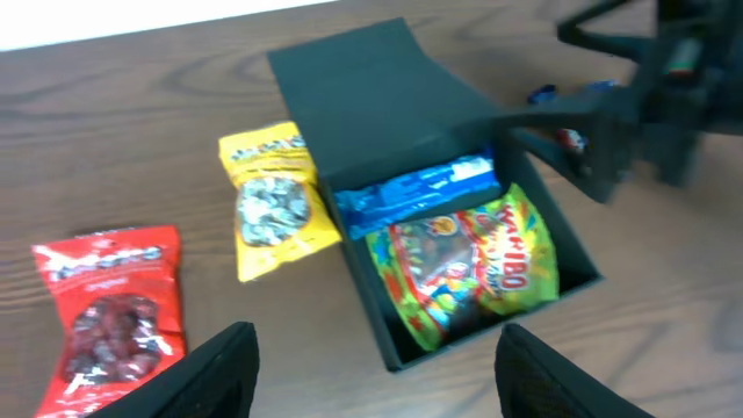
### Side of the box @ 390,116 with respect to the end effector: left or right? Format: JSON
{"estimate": "right"}

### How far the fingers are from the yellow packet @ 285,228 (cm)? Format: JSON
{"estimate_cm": 29.6}

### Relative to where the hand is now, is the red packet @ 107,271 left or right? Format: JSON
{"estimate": "left"}

